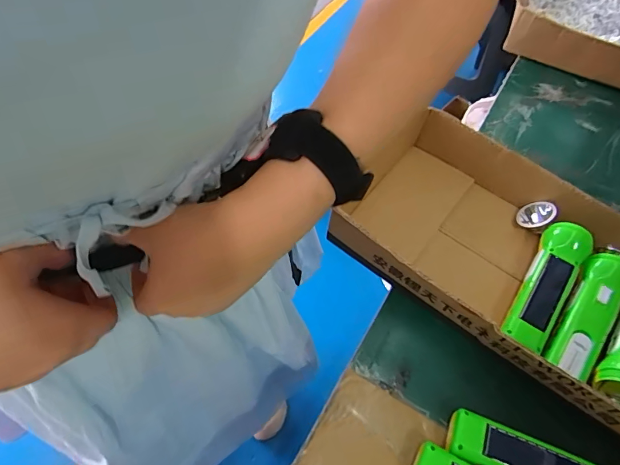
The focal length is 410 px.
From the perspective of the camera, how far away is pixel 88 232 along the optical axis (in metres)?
0.200

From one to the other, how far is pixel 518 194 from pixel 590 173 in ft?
0.485

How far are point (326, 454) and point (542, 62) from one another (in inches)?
27.56

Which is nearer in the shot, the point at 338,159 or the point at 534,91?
the point at 338,159

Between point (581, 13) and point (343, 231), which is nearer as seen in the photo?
point (343, 231)

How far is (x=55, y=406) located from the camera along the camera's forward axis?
0.343 m

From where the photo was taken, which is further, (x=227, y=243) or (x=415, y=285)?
(x=415, y=285)

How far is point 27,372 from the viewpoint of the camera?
0.757ft

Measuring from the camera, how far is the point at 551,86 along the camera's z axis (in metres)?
0.681

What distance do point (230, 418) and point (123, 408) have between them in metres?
0.211

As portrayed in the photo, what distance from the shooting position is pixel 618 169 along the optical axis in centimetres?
59.7

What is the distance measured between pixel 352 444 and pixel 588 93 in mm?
645

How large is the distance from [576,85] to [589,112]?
6.0cm

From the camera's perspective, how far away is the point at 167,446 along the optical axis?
53.1cm

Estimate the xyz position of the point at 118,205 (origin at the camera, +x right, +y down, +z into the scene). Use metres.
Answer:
(-0.098, -0.014, 0.209)

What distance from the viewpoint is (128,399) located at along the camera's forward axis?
0.410 m

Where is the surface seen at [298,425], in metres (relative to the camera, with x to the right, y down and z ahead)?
(-0.028, 0.460, 0.976)

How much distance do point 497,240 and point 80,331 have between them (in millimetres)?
453

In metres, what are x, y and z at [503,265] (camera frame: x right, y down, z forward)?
(0.231, 0.039, 0.490)

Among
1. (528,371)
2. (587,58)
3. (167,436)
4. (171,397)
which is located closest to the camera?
(528,371)

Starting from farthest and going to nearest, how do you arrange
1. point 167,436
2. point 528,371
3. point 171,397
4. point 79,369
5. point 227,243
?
1. point 167,436
2. point 171,397
3. point 528,371
4. point 79,369
5. point 227,243

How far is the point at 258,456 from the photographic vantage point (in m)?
0.967

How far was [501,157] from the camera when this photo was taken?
1.702ft
